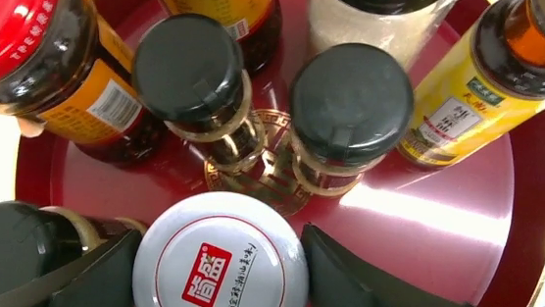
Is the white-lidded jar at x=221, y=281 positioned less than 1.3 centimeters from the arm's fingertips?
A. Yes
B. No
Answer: B
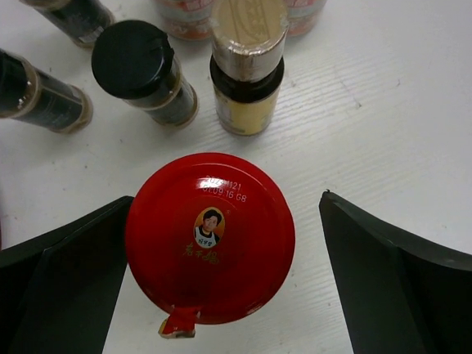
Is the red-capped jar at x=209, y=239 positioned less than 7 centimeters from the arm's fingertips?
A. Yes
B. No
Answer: A
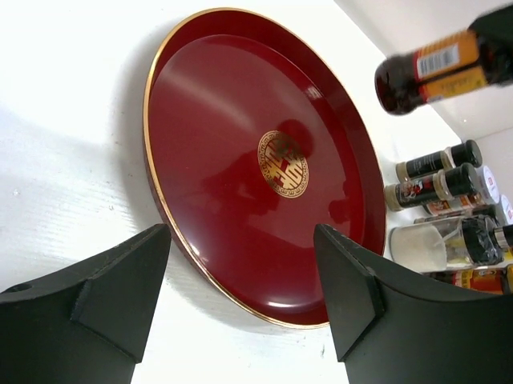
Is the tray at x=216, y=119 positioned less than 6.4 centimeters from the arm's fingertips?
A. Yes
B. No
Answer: B
